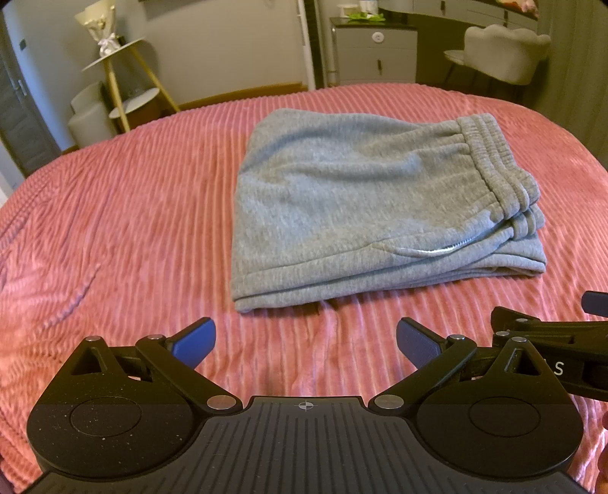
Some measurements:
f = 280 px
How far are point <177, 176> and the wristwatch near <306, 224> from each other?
No wristwatch visible.
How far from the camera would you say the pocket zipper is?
Approx. 8.9 inches.
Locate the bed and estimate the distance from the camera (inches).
<125, 227>, 14.6 inches
